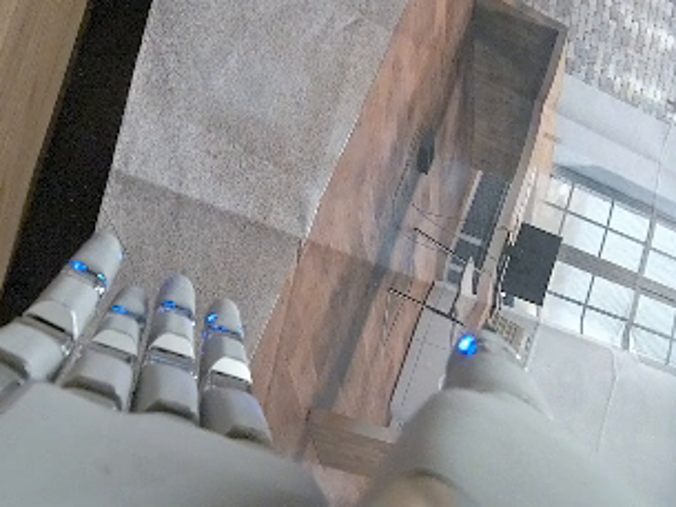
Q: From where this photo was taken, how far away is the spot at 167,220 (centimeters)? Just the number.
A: 43.6
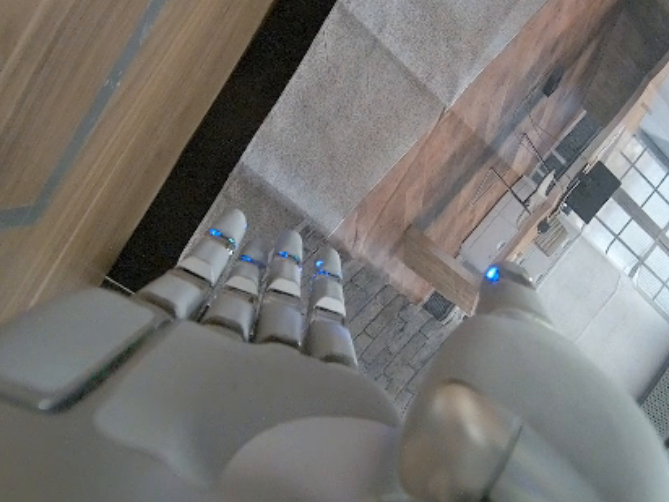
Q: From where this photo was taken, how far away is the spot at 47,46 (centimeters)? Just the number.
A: 20.8
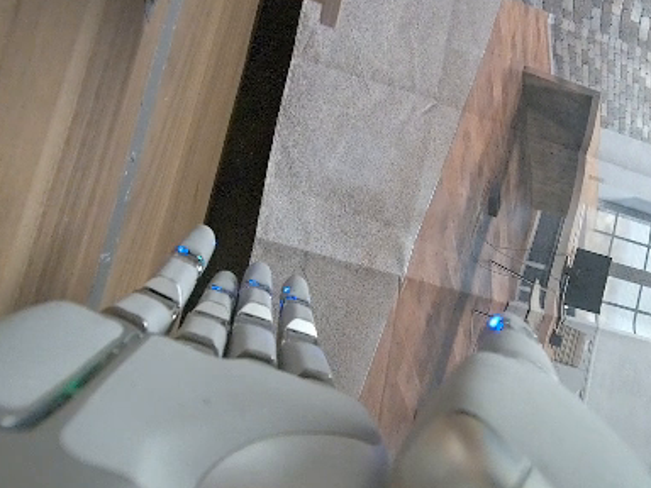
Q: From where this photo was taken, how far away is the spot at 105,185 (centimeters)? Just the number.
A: 22.2
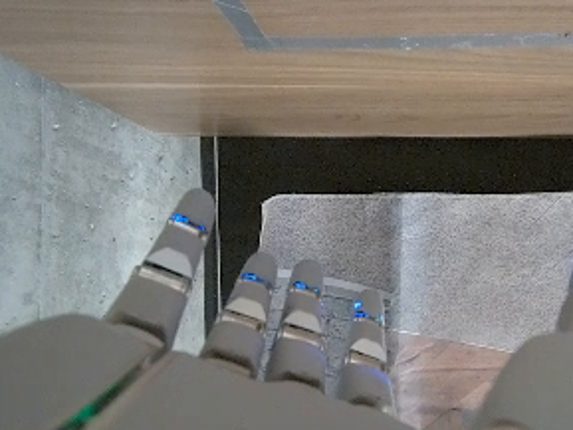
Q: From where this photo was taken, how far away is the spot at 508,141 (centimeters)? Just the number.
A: 51.5
